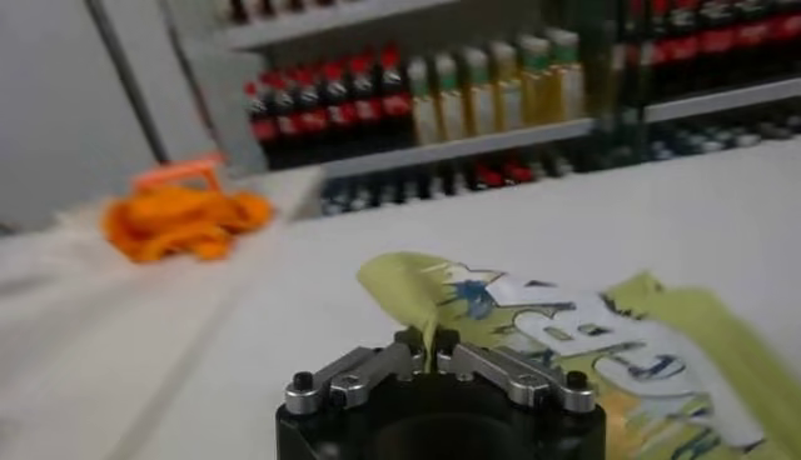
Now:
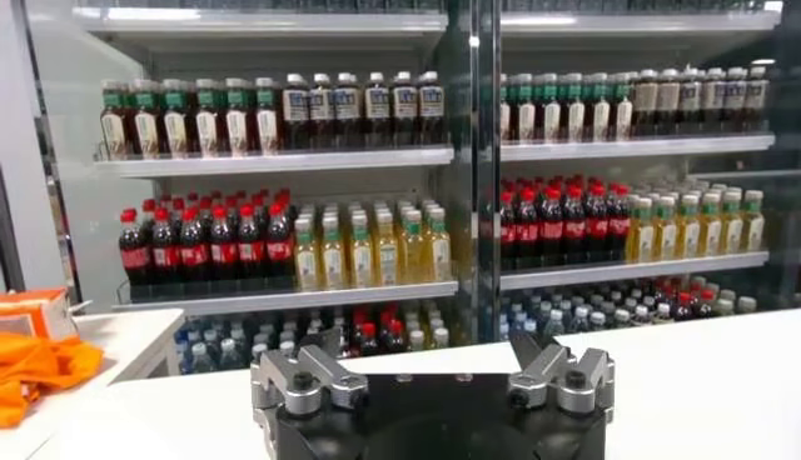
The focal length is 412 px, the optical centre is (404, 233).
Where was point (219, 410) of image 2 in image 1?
[387, 237]
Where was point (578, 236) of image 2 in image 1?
[754, 45]
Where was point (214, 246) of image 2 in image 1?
[333, 108]
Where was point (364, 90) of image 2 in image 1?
out of view
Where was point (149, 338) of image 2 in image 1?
[300, 191]
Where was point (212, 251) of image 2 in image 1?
[332, 114]
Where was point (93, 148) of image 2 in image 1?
[205, 19]
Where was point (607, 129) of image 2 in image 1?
out of view
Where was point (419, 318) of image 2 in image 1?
[543, 166]
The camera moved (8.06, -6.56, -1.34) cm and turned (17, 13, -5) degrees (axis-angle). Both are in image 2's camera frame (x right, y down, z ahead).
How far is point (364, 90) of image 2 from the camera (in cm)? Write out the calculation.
Match in image 1: out of view, so can't triangulate
Depth by eye ≈ 106.3 cm
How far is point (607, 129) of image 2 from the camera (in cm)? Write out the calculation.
Match in image 1: out of view, so can't triangulate
Depth by eye ≈ 118.1 cm
